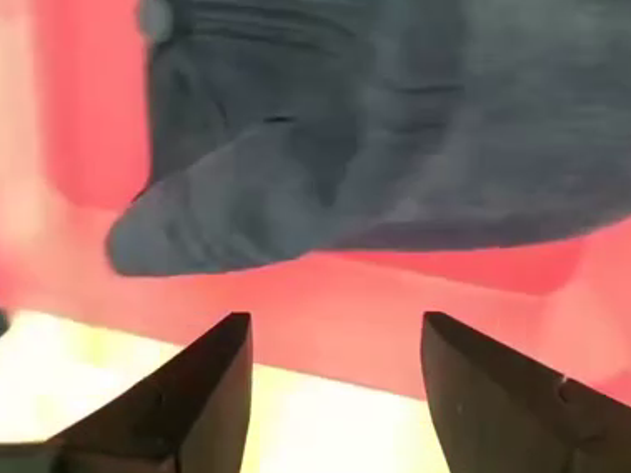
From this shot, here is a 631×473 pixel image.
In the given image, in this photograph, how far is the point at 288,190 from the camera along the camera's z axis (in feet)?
0.650

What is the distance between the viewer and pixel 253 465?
0.311 m

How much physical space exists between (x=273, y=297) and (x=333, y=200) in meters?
0.056

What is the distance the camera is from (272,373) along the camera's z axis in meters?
0.279

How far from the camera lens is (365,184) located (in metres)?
0.196

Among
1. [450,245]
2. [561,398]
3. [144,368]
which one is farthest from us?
[144,368]

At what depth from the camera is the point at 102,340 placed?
283mm

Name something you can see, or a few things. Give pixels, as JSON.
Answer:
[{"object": "dark blue hat", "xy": [453, 109]}]

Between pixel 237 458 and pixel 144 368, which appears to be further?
pixel 144 368

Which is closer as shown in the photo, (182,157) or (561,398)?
(561,398)

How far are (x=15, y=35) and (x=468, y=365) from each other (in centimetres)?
22.5

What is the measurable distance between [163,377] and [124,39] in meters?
0.183

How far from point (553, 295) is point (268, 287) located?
0.124 metres

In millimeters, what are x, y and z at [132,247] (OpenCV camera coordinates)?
(-73, 4, 211)

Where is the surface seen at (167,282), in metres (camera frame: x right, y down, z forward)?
(-0.063, 0.019, 0.225)

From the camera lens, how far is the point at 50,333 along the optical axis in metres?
0.285

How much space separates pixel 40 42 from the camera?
220mm

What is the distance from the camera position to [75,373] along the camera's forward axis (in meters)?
0.296
